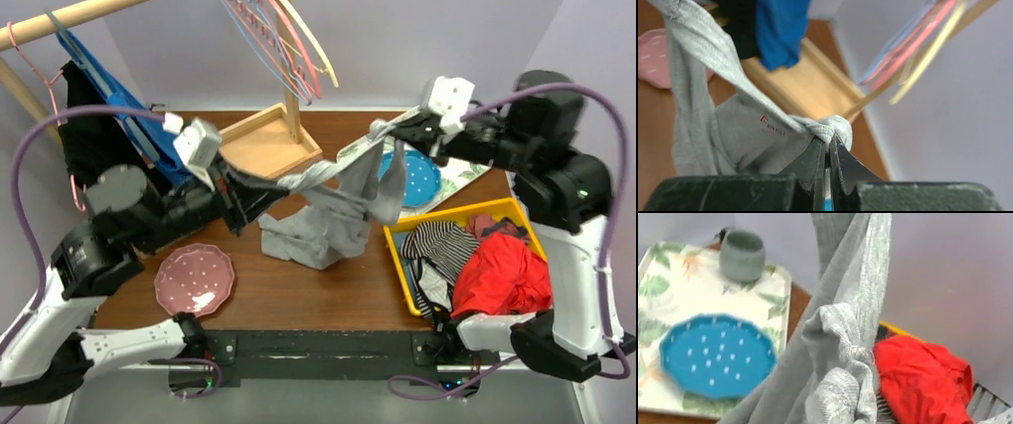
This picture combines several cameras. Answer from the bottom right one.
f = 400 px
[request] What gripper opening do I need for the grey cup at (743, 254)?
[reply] 9.5 centimetres
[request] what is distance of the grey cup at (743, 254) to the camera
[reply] 81.9 centimetres
